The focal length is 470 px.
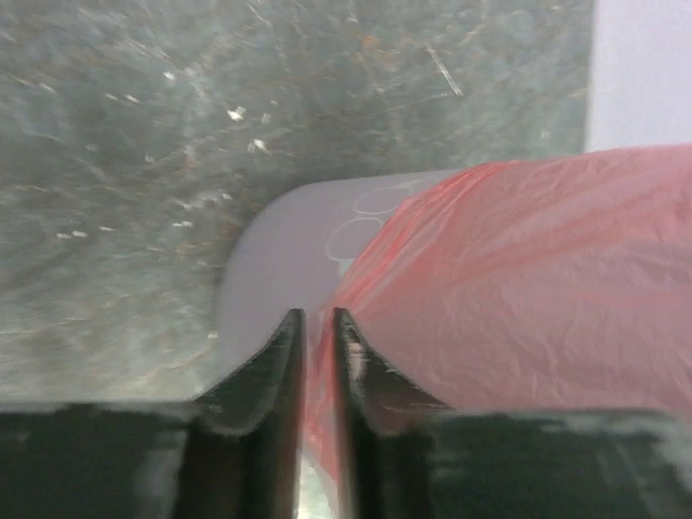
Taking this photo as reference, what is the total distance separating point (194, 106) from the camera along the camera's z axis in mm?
268

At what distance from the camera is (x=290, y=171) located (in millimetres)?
325

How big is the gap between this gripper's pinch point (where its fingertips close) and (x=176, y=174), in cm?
16.3

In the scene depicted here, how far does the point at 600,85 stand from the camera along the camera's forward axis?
701 millimetres

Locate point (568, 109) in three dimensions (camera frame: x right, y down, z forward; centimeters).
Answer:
(30.0, -20.3, 64.5)

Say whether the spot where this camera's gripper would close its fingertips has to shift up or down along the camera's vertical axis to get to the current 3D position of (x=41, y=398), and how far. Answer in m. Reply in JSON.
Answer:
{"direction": "down", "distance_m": 0.052}

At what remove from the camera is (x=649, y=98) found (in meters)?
0.670

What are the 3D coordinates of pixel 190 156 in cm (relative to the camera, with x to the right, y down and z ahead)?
(-9.2, -6.1, 27.1)

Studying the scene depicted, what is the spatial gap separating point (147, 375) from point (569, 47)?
2.106 feet

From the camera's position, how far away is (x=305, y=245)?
0.265 m

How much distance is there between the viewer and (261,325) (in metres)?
0.272

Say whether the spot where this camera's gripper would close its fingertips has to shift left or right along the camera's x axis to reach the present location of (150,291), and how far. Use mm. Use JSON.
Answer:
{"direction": "left", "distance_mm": 104}

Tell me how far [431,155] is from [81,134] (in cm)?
30.1

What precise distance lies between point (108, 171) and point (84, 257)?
0.047 m

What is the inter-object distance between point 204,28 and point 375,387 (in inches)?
10.05

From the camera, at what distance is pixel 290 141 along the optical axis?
0.321m

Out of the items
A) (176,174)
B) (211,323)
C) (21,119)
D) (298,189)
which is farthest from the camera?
(298,189)

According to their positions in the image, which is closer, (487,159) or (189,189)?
(189,189)

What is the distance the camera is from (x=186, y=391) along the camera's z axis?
0.290m

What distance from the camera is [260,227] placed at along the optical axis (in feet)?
0.978

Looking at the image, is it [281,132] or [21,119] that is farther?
[281,132]

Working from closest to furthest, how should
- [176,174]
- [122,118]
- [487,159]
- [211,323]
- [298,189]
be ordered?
[122,118], [176,174], [211,323], [298,189], [487,159]

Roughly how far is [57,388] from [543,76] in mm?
596

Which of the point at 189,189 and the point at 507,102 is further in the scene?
the point at 507,102

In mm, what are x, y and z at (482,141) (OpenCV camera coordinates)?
(143, -125, 499)

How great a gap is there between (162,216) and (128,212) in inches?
0.77

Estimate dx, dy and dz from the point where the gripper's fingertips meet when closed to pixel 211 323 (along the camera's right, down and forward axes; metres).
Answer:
(-0.077, 0.022, 0.147)
